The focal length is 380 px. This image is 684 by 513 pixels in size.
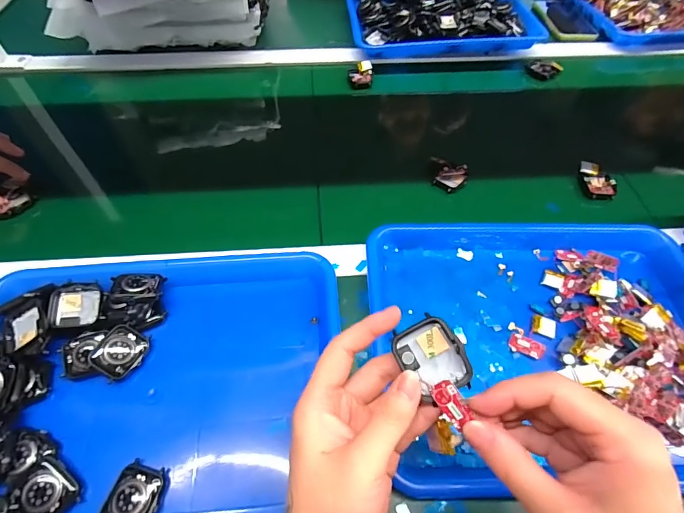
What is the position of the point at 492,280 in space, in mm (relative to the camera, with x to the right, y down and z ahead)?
(160, 25, 401)

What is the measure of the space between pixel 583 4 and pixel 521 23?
18.6 cm

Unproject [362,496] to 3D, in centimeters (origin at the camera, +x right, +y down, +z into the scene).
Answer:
(1.0, 12.2, 19.0)

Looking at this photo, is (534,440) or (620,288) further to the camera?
(620,288)

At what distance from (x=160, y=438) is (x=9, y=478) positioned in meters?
0.105

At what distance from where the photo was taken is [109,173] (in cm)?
143.9

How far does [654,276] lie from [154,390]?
51.0 cm

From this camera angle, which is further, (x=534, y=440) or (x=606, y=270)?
(x=606, y=270)

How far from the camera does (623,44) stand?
0.689 meters

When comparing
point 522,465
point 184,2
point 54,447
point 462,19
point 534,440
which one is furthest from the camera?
point 462,19

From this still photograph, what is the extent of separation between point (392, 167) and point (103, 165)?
107.6cm

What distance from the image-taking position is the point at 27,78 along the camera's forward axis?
661mm

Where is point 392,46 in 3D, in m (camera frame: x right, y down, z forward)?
(0.083, -0.347, 0.621)

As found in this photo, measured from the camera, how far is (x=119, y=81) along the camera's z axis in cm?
68.0

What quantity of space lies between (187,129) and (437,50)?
491 millimetres

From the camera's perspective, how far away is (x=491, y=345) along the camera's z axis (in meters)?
0.357

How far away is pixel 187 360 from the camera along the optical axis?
0.346 meters

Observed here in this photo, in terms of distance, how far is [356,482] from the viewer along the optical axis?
191mm

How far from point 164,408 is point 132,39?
2.029 ft

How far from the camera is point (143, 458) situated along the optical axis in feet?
0.972

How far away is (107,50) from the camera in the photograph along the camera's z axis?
2.094 feet

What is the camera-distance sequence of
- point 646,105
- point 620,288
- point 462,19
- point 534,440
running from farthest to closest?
1. point 646,105
2. point 462,19
3. point 620,288
4. point 534,440

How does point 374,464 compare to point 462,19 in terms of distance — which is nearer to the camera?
point 374,464
